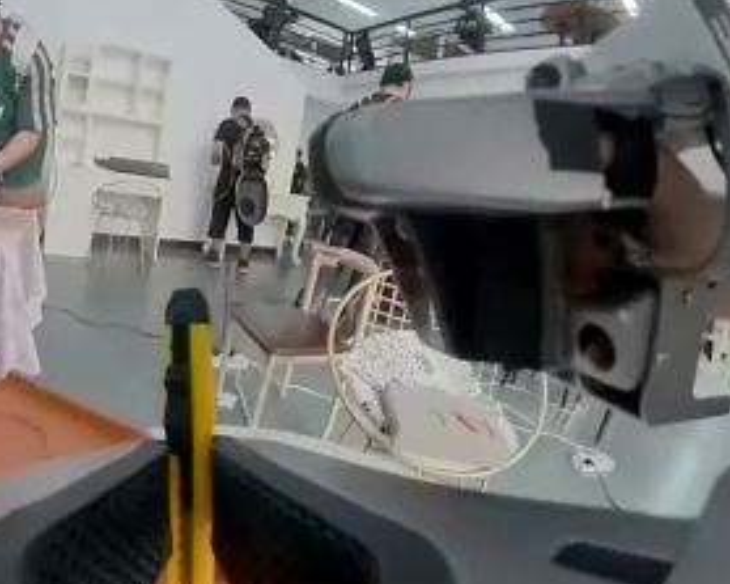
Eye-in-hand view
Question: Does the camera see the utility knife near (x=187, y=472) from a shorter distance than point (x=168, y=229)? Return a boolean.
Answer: true

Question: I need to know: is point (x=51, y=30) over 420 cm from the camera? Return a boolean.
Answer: false

